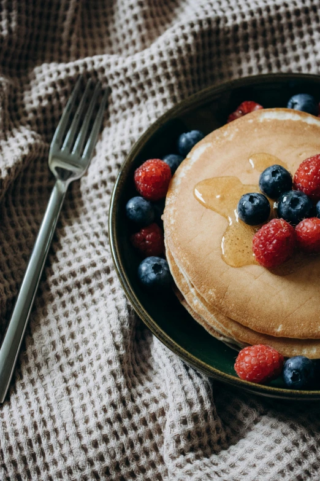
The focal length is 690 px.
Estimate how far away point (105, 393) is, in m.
0.341
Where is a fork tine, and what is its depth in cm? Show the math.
Position in the image: (86, 122)
Edge pixels: (76, 155), (99, 82)
Size in pixels = √((99 - 76)² + (155 - 82)²) = 77 px
True size ≈ 4.4 cm
Distance from the camera = focal length × true size / size in pixels = 690 × 4.4 / 77 = 39.4 cm
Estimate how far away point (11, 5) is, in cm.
39.4
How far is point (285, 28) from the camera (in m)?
0.400
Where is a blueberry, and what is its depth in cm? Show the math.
Position in the image: (275, 181)
Edge pixels: (261, 190), (289, 172)
Size in pixels = √((289 - 261)² + (190 - 172)²) = 33 px
True size ≈ 1.6 cm
Distance from the camera = focal length × true size / size in pixels = 690 × 1.6 / 33 = 33.5 cm
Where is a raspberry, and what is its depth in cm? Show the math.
Position in the image: (259, 363)
Edge pixels: (234, 365), (282, 362)
Size in pixels = √((282 - 234)² + (365 - 362)²) = 48 px
True size ≈ 2.3 cm
Distance from the camera = focal length × true size / size in pixels = 690 × 2.3 / 48 = 33.1 cm
